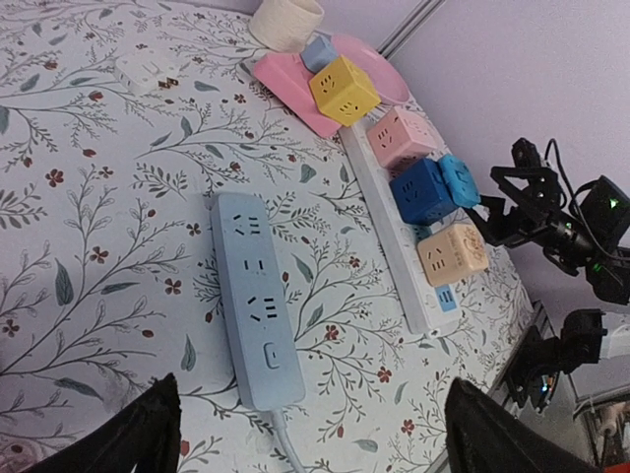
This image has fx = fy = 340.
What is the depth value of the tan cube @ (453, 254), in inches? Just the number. 13.3
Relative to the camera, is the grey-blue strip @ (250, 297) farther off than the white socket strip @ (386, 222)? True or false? false
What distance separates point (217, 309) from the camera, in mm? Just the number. 251
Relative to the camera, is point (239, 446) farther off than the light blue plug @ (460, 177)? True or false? false
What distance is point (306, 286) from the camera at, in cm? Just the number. 30.8
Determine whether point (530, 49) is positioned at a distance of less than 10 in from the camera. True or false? false
